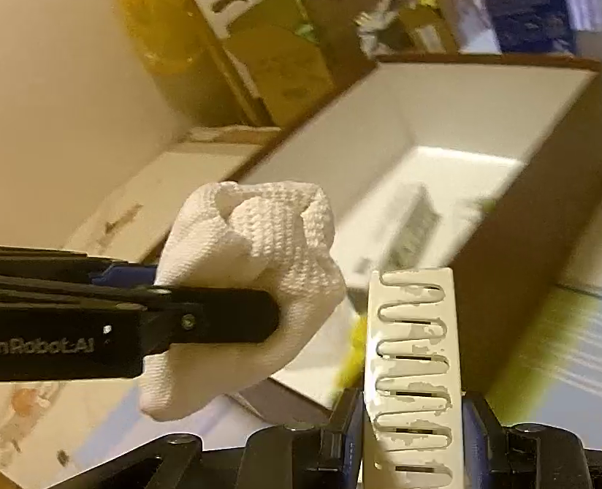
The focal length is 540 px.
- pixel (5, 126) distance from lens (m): 1.4
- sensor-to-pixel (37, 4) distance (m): 1.4
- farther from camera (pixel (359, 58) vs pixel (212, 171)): pixel (212, 171)
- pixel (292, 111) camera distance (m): 1.3
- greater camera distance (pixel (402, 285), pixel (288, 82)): pixel (288, 82)
